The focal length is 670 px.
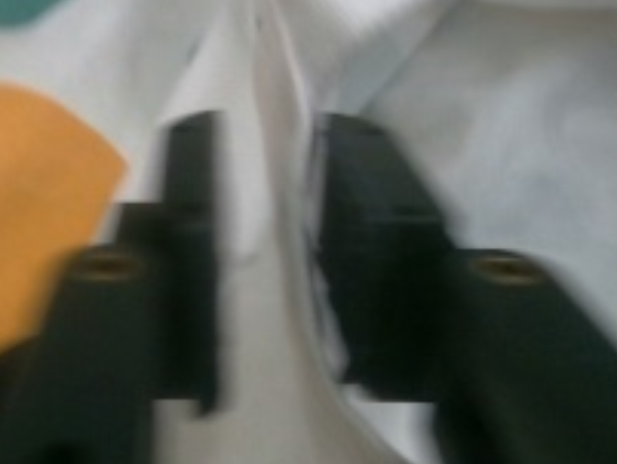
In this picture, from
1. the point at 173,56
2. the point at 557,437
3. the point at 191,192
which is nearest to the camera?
the point at 557,437

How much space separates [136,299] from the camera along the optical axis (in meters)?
0.067

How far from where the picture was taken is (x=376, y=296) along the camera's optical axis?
8.0 centimetres

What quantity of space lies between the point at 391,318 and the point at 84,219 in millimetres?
113

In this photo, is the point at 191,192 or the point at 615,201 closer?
the point at 191,192

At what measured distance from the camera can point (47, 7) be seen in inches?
7.72

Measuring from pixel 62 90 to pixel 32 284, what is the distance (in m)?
0.062

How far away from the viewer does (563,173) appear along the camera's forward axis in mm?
227

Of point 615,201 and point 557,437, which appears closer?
point 557,437

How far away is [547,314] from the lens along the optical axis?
6.8 cm

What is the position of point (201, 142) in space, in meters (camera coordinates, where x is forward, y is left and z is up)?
(0.104, 0.017, 0.014)

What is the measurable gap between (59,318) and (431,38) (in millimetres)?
200

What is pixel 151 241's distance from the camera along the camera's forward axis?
8.2cm

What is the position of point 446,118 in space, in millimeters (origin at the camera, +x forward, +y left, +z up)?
(225, -44, 37)

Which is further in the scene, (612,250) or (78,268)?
(612,250)

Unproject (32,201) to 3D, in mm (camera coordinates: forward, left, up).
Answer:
(164, 71, 8)

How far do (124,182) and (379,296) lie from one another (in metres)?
0.119

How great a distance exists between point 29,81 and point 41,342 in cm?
14.4

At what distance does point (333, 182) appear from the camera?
9.3 centimetres

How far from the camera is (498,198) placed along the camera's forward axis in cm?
21.8

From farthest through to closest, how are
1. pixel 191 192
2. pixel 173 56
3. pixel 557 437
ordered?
pixel 173 56
pixel 191 192
pixel 557 437

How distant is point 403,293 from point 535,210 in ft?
0.504

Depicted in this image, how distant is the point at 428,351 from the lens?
7.8 centimetres
